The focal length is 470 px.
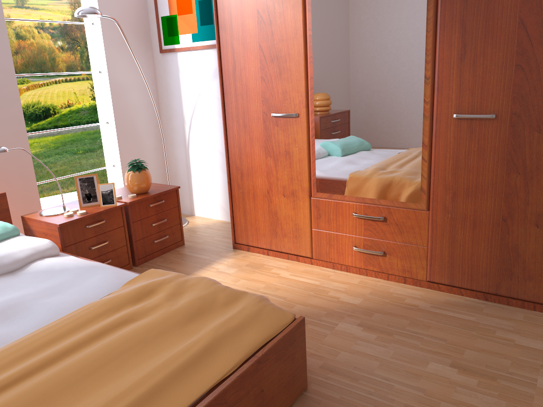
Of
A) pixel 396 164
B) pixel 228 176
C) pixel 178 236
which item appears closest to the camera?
pixel 396 164

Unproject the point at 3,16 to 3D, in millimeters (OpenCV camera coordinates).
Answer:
(-1607, -1121, 2820)

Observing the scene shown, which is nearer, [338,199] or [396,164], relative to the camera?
[396,164]

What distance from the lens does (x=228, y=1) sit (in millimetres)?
2721

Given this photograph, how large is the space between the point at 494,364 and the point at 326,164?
1.29 m

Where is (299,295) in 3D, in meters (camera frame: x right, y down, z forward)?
(0.15, 0.49, 2.49)

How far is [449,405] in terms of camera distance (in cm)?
164

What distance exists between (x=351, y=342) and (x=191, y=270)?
1.20 meters

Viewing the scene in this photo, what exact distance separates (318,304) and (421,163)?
87 cm

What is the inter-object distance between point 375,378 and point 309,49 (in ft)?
5.46

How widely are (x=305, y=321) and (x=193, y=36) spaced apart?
2328mm

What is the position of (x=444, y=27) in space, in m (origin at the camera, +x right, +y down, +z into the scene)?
(0.78, -0.79, 2.12)

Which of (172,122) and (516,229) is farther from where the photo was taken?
(172,122)

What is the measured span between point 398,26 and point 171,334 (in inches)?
67.1

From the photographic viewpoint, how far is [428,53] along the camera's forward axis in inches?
85.8

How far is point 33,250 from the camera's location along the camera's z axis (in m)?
2.29

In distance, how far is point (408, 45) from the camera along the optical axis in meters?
2.22

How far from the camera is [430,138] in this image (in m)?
2.28

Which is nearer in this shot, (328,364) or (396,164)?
(328,364)

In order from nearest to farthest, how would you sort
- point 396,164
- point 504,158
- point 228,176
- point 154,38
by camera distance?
point 504,158 < point 396,164 < point 228,176 < point 154,38

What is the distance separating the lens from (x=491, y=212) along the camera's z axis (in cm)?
220

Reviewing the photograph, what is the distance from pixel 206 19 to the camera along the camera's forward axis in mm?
3396

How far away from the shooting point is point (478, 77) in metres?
2.09
